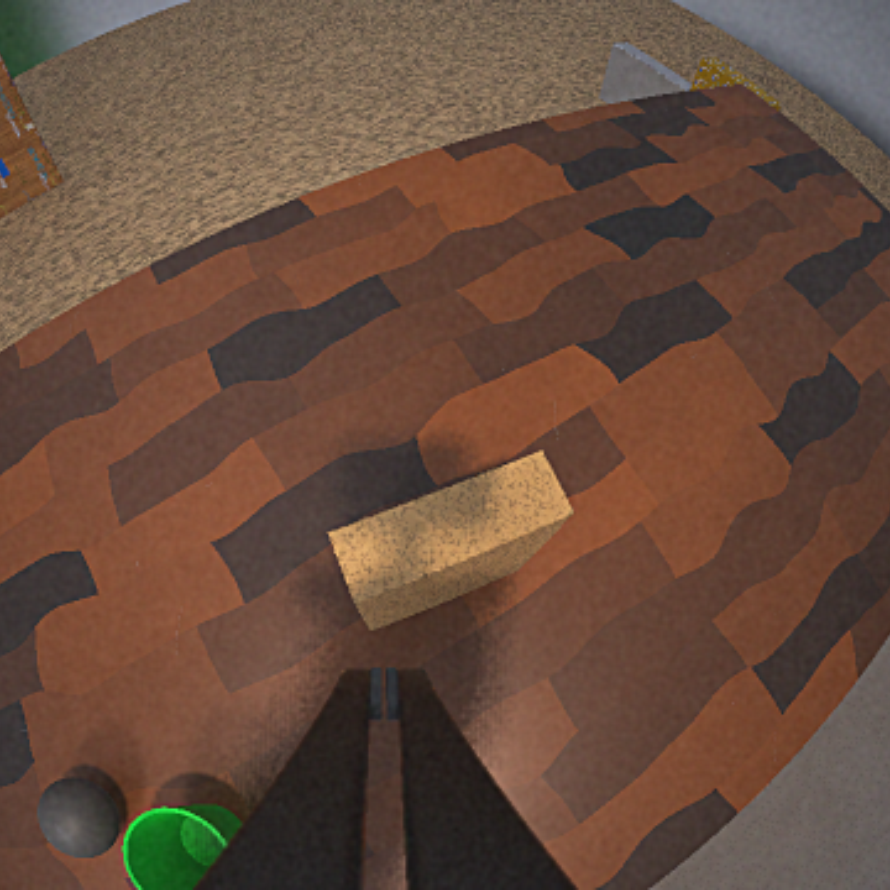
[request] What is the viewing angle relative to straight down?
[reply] 25 degrees
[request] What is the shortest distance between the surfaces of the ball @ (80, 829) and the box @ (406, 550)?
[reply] 25 centimetres
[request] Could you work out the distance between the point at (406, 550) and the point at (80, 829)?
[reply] 32 centimetres
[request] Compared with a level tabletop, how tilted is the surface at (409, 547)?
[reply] 0 degrees
